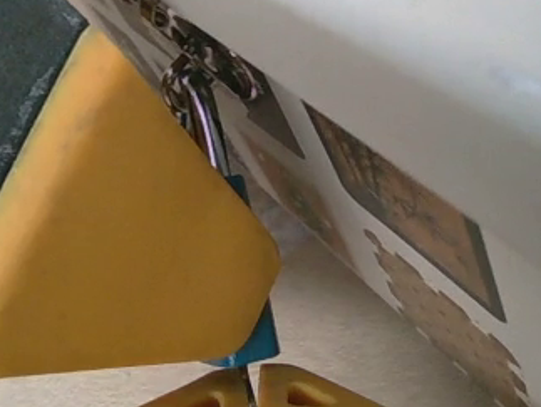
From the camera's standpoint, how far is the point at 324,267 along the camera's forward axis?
15.5cm

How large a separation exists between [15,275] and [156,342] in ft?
0.06

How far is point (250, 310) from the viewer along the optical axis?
84mm

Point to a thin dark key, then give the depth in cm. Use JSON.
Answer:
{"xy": [252, 397], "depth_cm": 8.4}

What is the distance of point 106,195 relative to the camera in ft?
0.22

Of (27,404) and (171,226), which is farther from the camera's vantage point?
(27,404)

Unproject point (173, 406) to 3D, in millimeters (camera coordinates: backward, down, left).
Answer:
(-80, 24, 12)

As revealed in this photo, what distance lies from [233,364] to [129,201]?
0.03 m

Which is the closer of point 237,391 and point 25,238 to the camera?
point 25,238

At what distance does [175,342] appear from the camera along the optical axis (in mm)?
77

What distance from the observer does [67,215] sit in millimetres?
64

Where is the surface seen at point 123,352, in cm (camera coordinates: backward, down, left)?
(-7.2, 1.6, 1.6)

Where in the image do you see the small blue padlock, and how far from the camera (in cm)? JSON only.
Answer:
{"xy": [258, 339], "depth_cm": 8.7}

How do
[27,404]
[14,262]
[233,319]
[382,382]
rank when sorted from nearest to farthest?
[14,262] → [233,319] → [382,382] → [27,404]

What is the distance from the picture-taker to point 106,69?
6.3cm

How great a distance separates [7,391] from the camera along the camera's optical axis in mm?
163

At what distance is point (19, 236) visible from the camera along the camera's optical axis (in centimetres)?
6.1

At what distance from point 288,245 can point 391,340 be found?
0.03m

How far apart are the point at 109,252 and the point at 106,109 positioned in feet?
0.05
